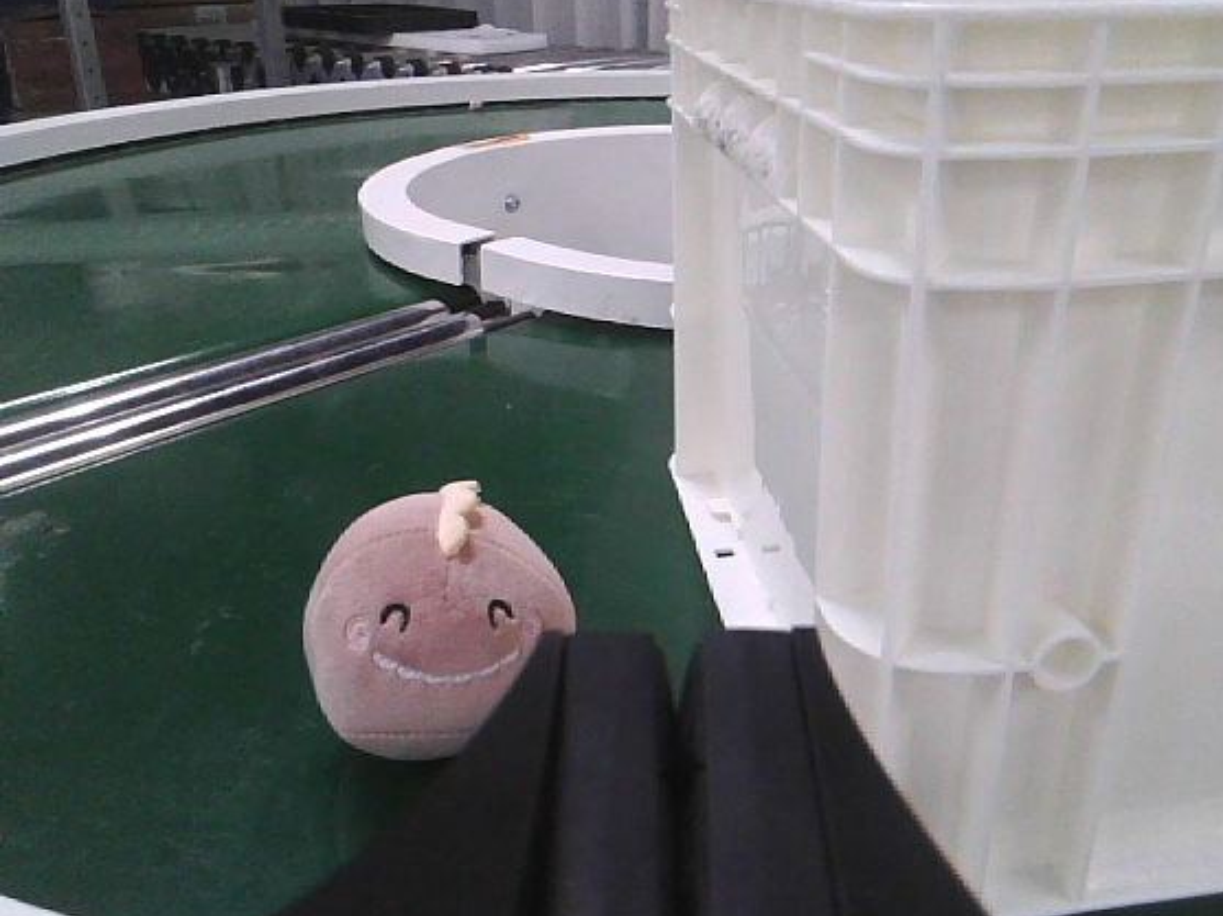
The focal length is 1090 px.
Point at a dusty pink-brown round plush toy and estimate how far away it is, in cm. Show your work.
Pixel: (431, 605)
Edges: (328, 718), (512, 523)
Apparent span = √((512 − 328)² + (718 − 523)²) = 268 px
Actual span ≈ 7.7 cm
Depth = focal length × actual span / apparent span = 1090 × 7.7 / 268 = 31.3 cm
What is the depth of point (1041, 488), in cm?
22.8
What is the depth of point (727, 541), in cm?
44.3
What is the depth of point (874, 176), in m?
0.21
